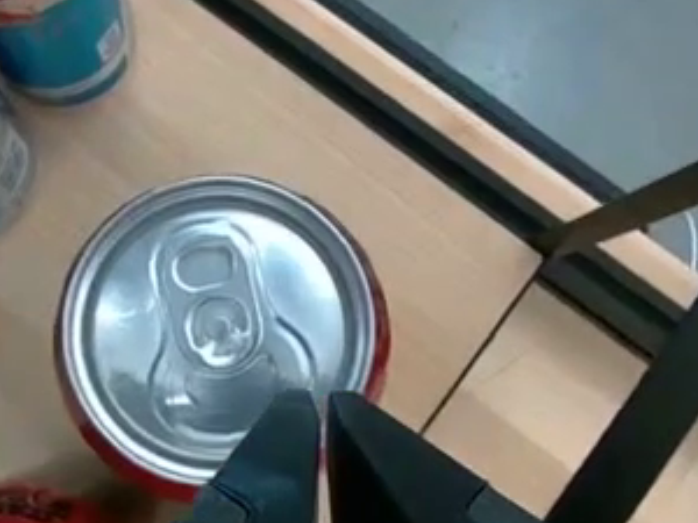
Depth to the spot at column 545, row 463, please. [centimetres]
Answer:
30.3 centimetres
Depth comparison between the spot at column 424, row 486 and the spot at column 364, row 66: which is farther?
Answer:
the spot at column 364, row 66
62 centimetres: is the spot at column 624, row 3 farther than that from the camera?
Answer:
yes
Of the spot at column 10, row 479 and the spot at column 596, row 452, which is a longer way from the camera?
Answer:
the spot at column 10, row 479
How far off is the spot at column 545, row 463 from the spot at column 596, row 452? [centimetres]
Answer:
19.1 centimetres
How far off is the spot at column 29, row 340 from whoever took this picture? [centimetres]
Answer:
24.3 centimetres
